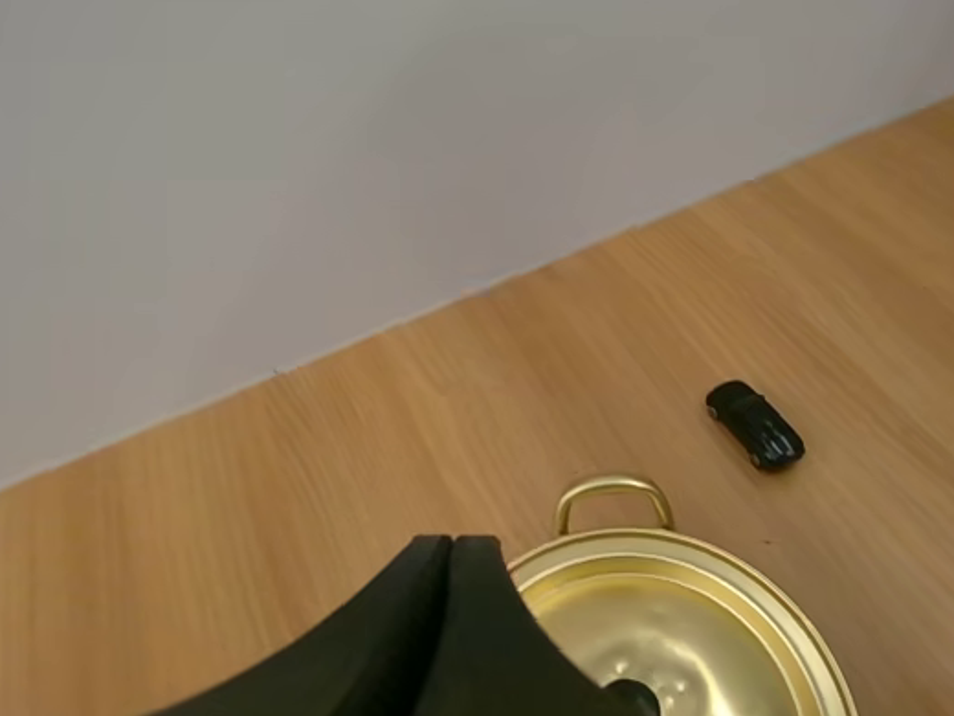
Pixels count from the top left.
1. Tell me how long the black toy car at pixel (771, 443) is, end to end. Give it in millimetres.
63 mm.
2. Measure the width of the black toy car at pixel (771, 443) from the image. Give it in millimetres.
28 mm.
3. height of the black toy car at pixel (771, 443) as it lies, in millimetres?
22 mm.
